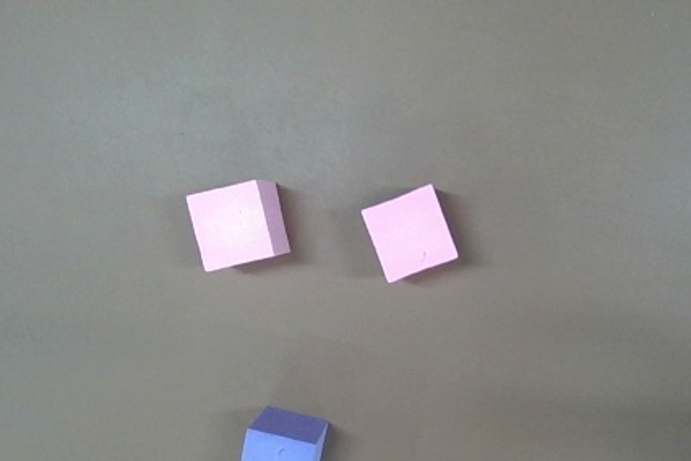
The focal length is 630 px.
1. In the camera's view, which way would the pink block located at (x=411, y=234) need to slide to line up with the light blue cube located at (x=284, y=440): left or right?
left
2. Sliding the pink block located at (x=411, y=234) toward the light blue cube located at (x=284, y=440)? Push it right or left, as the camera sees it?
left
